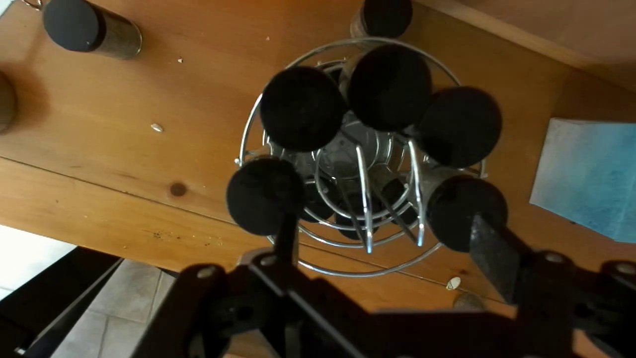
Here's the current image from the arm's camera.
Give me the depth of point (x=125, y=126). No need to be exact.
approx. 40 cm
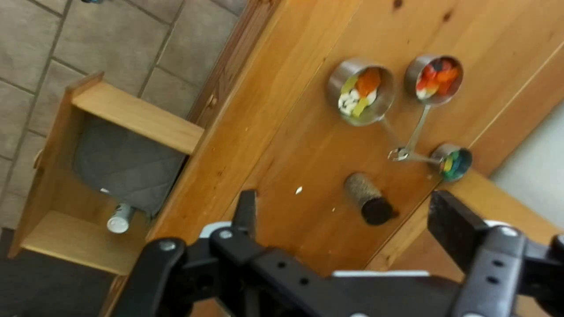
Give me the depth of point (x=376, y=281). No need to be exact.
approx. 9 cm
